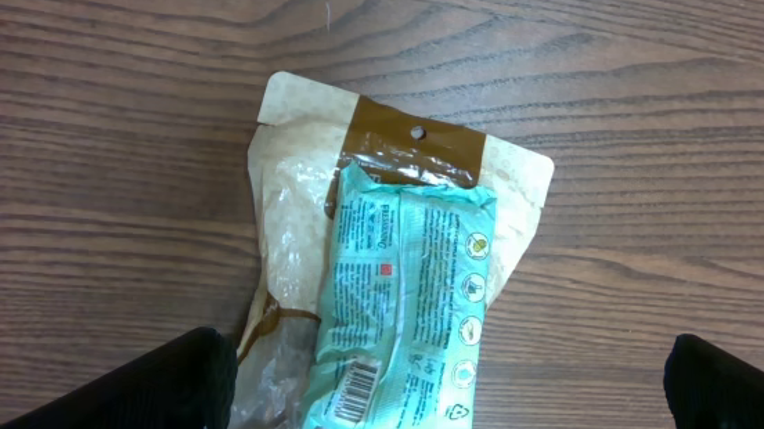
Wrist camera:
Prompt: 3.7 in forward along the gripper axis — would that still leave it short of the barcode located at [357, 384]? True or false?
Response: false

Prompt: distance left right from fingers to the barcode located at [357, 384] (inches)?
Response: 1.5 in to the left

Prompt: Is the teal packet located at [389, 395] within a radius of 2 in around the gripper fingertips? True or false?
Response: false

Prompt: Vertically, in the gripper's view, how far is the barcode located at [357, 384] from the jaws' center line (inches)?
Response: 3.5 in down

